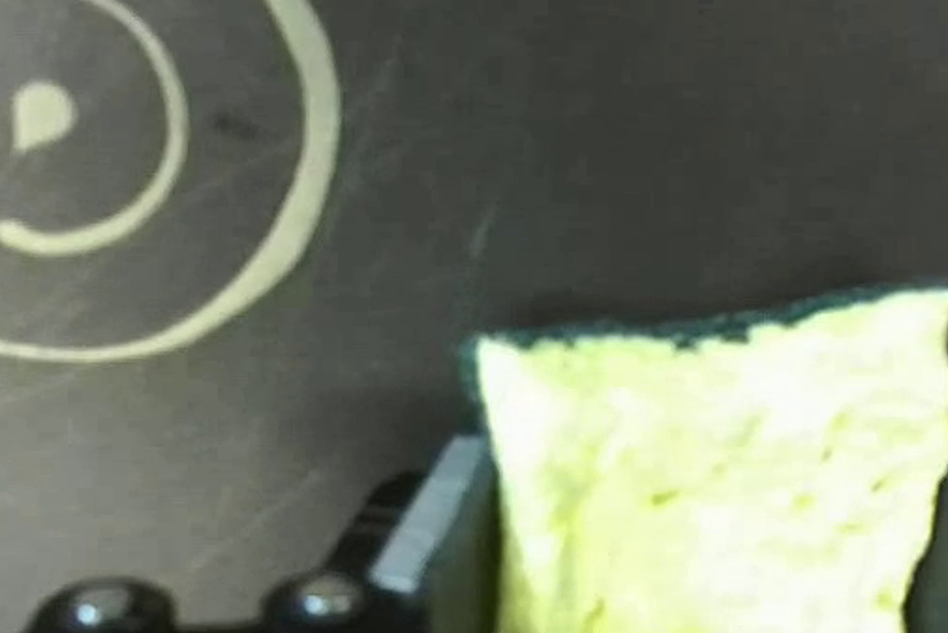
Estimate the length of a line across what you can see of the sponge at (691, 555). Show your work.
True span ≈ 4.6 cm
Opposite edges: (500, 555), (924, 555)
Span in pixels = 924 − 500 = 424 px
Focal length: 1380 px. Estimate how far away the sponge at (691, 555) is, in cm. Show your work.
Distance = focal length × true span / span in pixels = 1380 × 4.6 / 424 = 15.0 cm
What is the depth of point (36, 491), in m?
0.16
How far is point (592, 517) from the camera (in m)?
0.15
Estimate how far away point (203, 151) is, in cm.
14.5
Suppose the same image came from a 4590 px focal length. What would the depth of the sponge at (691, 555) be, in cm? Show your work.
Distance = focal length × true span / span in pixels = 4590 × 4.6 / 424 = 49.8 cm
